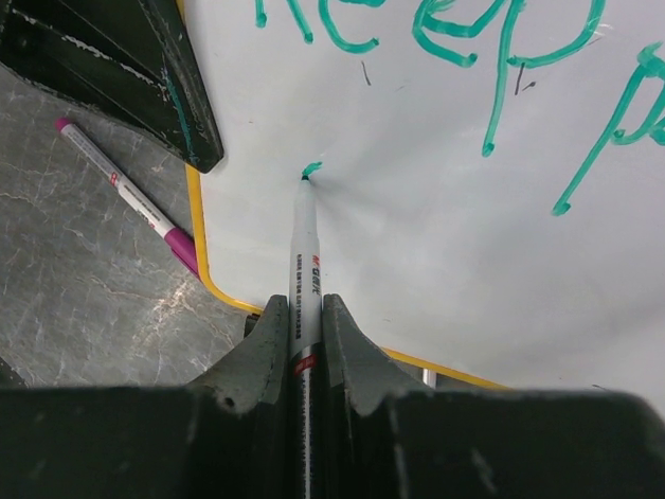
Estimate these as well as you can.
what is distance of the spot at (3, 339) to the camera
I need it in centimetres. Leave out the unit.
28.3
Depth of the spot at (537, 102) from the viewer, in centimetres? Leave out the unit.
13.1
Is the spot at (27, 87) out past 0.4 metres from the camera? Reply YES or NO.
NO
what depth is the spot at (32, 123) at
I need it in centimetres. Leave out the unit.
28.1
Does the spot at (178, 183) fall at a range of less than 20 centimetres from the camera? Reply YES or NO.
NO
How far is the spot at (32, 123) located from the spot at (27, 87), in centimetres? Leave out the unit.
2.3
